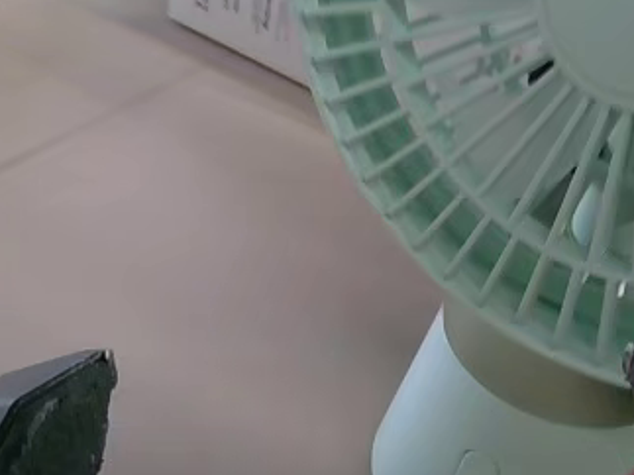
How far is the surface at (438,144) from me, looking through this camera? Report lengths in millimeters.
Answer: 165
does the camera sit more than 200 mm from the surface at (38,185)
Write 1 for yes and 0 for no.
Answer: 1
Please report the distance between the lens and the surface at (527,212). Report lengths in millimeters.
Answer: 158
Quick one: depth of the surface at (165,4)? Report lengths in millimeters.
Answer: 554
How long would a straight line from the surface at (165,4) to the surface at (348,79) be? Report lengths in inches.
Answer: 16.7
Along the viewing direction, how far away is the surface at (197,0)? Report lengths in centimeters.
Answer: 46.3
